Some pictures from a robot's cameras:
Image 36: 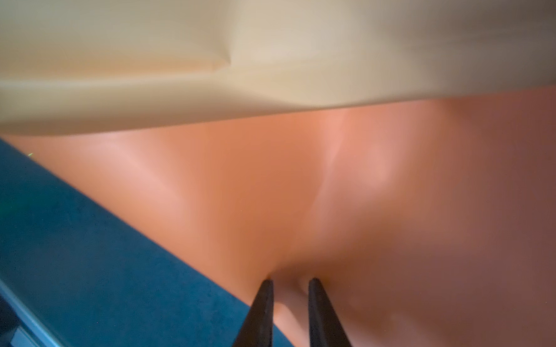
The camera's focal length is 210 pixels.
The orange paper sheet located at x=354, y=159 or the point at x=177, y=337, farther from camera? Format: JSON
{"answer": "point at x=177, y=337"}

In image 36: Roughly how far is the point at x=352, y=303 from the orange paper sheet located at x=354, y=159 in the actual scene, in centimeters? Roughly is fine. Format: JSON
{"answer_cm": 6}

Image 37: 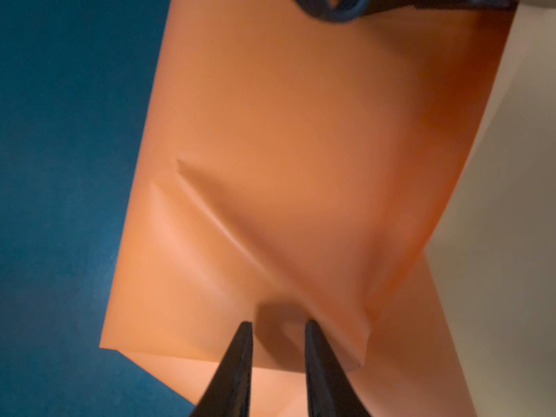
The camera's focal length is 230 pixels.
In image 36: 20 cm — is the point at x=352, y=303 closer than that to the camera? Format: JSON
{"answer": true}

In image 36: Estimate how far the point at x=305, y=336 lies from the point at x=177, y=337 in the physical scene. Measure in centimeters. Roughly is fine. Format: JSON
{"answer_cm": 7}

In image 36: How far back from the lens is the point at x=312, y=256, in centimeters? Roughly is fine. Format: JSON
{"answer_cm": 10}

